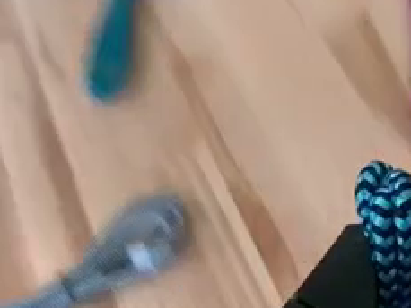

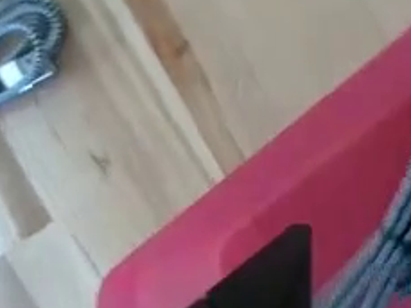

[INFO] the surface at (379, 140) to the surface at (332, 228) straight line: 1.6in
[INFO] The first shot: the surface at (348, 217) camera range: 12.4in
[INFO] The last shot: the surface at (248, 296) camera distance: 3.0in
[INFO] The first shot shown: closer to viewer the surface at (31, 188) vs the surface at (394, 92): the surface at (394, 92)
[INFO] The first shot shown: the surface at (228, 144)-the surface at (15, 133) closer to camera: the surface at (228, 144)
